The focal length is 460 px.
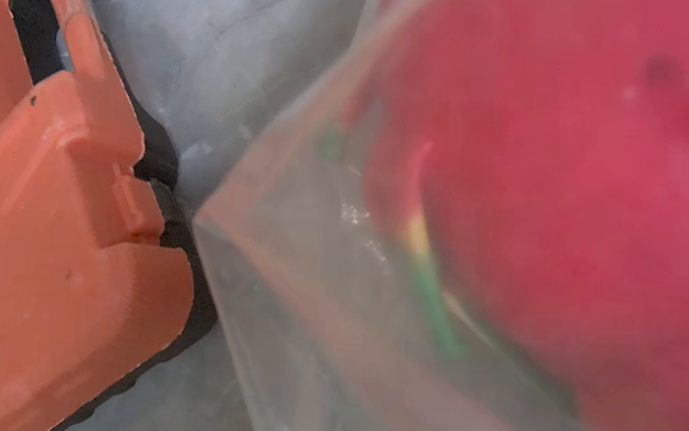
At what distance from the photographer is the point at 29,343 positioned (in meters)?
0.130

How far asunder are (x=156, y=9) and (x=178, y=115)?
0.176 ft

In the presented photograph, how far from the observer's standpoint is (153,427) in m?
0.173

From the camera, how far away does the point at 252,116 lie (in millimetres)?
185

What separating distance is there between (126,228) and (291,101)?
7.6 cm

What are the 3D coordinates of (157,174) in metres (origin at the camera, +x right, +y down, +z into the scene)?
(-0.073, -0.015, 0.174)

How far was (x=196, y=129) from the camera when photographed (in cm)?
19.4

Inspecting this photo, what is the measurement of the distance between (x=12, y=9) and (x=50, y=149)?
115 mm

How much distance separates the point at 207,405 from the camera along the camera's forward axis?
0.166m

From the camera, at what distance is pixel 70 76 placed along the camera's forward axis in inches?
5.85

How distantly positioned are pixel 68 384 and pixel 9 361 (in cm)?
1.9

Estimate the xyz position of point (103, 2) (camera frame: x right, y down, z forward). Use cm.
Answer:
(-12.3, -10.0, 23.1)

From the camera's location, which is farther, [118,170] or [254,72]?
[254,72]

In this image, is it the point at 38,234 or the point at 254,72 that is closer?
the point at 38,234

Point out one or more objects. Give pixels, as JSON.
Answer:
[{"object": "bag", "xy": [350, 370]}]

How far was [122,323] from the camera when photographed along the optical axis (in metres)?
0.124

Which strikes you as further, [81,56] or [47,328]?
[81,56]

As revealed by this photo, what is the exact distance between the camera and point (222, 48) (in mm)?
197
